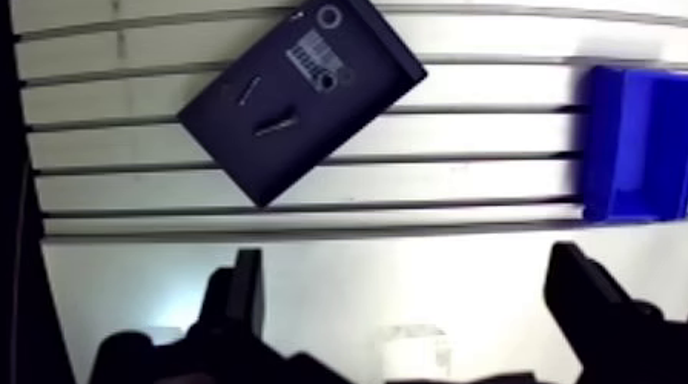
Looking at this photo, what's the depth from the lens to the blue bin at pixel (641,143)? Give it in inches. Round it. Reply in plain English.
The blue bin at pixel (641,143) lies at roughly 23 inches from the camera.

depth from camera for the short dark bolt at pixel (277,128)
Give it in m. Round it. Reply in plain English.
In this image, the depth of the short dark bolt at pixel (277,128) is roughly 0.56 metres.

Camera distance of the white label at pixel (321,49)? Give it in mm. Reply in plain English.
From the viewpoint of this photo, the white label at pixel (321,49) is 552 millimetres away.

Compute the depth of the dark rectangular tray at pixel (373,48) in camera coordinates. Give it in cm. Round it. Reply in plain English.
Along the camera's viewing axis, the dark rectangular tray at pixel (373,48) is 55 centimetres out.

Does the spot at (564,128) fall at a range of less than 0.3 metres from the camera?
No.

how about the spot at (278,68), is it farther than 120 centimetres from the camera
No.

